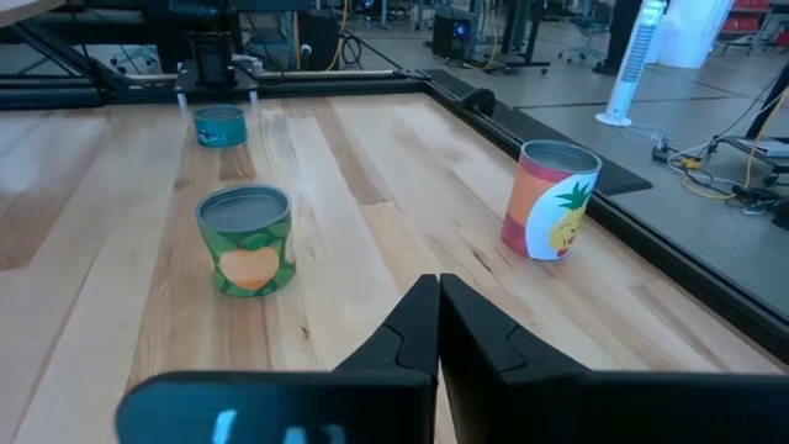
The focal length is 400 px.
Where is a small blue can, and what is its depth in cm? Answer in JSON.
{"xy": [220, 127], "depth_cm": 49.7}
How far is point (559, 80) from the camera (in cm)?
468.3
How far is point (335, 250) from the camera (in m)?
0.342
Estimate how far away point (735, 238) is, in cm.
214.7
